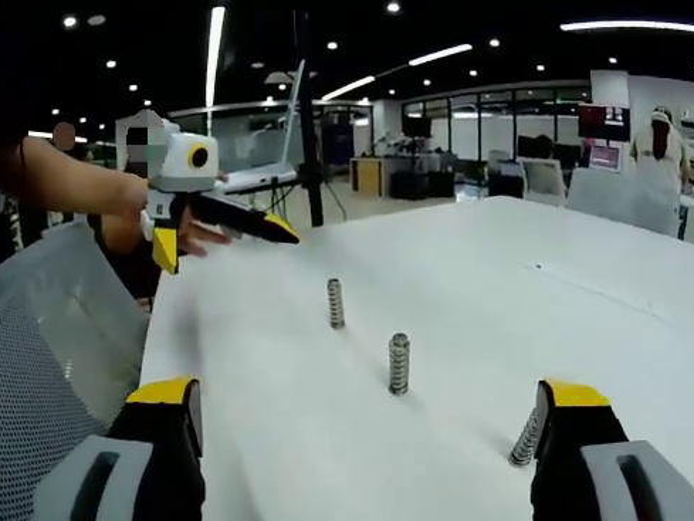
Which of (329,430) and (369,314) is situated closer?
(329,430)

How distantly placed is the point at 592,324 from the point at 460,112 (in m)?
6.258

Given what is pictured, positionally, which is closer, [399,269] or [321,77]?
[399,269]

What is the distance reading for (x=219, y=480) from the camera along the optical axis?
153 mm

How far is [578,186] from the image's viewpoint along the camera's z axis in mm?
874

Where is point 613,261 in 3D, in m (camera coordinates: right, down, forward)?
(0.537, 0.006, 0.430)

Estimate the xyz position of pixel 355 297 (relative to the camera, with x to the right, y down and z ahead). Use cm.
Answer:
(1.2, 5.0, 40.8)

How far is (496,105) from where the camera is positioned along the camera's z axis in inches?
190.88

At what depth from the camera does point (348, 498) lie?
144 mm

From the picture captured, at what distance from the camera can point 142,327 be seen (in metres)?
0.351

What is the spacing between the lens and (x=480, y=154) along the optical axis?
5327mm

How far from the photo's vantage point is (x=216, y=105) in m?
5.242

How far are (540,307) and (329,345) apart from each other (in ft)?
0.888

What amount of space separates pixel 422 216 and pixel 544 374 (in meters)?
0.647

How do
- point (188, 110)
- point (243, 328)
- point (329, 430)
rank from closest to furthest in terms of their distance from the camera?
point (329, 430), point (243, 328), point (188, 110)

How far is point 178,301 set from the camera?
41.9 centimetres

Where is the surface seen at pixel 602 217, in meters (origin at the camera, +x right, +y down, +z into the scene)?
(0.893, -0.145, 0.766)

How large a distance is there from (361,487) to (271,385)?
130 mm

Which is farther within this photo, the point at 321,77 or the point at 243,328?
the point at 321,77

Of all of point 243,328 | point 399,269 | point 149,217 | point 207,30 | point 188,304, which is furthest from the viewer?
point 207,30

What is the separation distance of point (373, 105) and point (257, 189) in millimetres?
5933

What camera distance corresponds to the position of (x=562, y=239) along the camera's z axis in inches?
22.75

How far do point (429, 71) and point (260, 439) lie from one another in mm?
6401
